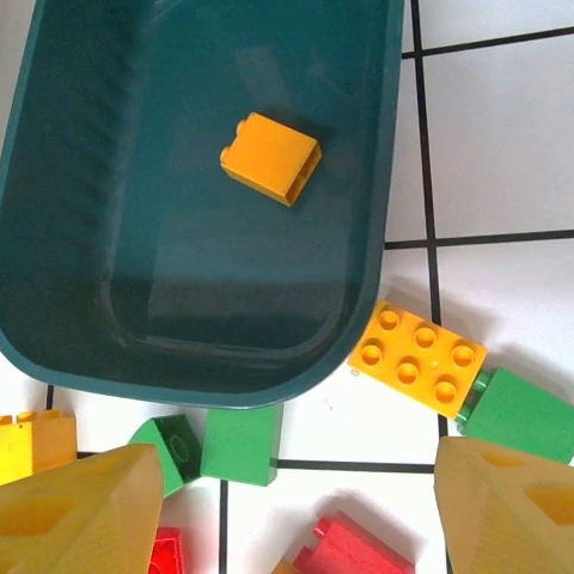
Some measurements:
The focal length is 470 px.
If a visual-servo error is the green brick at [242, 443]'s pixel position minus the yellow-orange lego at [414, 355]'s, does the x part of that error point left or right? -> left
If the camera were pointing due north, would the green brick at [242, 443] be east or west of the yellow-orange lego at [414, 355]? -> west
